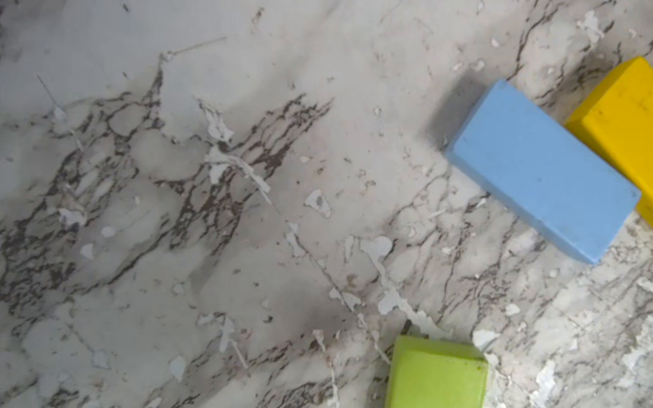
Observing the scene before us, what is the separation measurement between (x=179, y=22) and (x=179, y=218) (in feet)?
0.206

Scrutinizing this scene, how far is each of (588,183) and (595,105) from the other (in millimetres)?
25

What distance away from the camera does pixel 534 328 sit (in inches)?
5.77

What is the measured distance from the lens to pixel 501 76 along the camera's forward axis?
0.145m

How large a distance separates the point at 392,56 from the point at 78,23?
0.106 m

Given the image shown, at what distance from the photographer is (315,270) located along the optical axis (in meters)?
0.151

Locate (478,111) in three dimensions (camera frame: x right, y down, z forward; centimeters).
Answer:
(5.0, -2.8, 13.1)

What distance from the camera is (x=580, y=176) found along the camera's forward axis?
128mm

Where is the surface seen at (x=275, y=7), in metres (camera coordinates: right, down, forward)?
(-0.017, -0.064, 0.150)

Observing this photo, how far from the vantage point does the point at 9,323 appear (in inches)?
6.22

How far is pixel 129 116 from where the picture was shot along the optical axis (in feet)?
0.506

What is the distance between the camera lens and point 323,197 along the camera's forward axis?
0.493 feet

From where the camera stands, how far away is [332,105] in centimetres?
14.9

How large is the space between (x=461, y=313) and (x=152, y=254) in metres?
0.110
